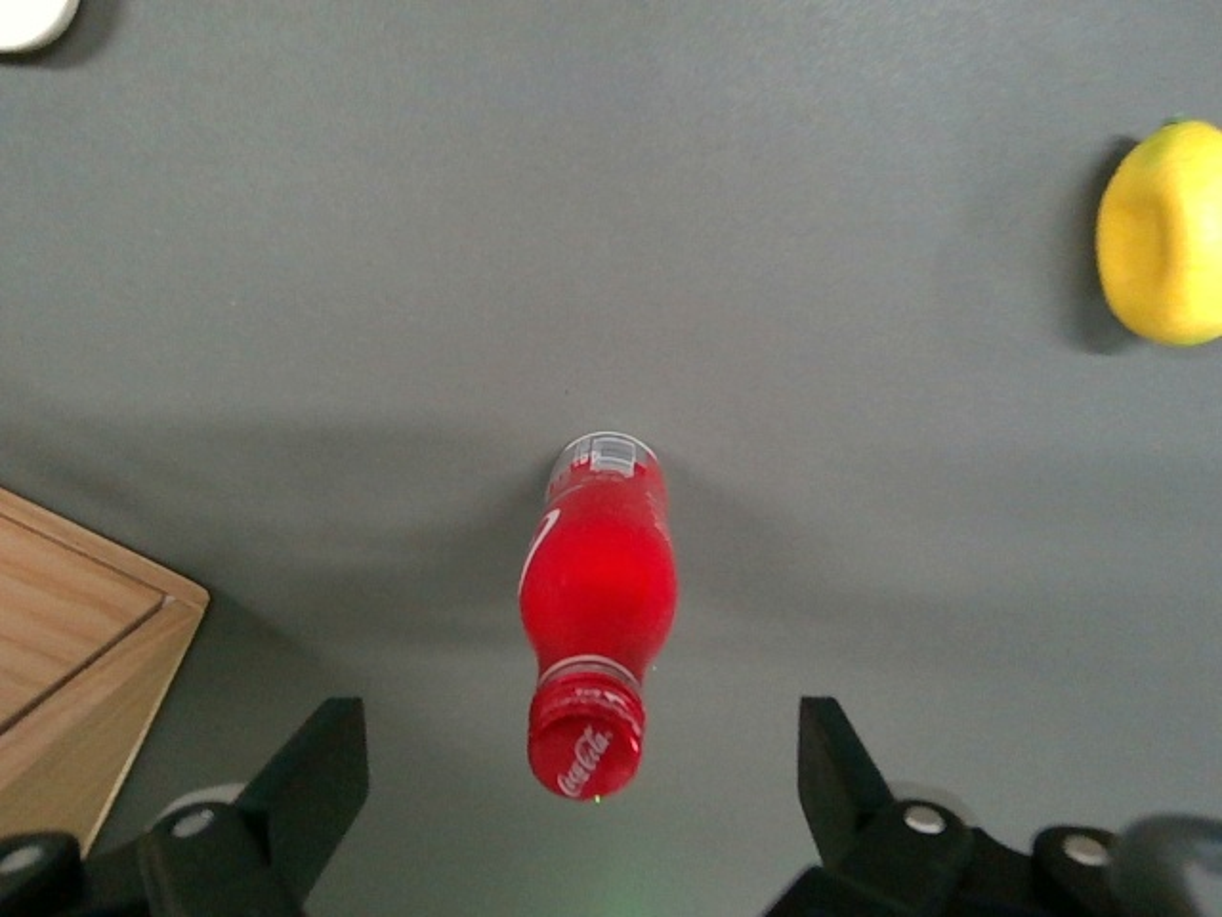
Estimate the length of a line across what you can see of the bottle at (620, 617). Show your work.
Real size ~ 4.6 cm
Edge pixels: (522, 617), (674, 617)
Size in pixels = 674 - 522 = 152 px
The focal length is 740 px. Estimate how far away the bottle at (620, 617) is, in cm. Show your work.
Depth = focal length * real size / size in pixels = 740 * 4.6 / 152 = 22.4 cm
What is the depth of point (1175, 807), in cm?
41.0
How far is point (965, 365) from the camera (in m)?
0.33
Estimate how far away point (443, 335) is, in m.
0.32
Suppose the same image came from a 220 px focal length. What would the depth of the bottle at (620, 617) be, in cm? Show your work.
Depth = focal length * real size / size in pixels = 220 * 4.6 / 152 = 6.7 cm
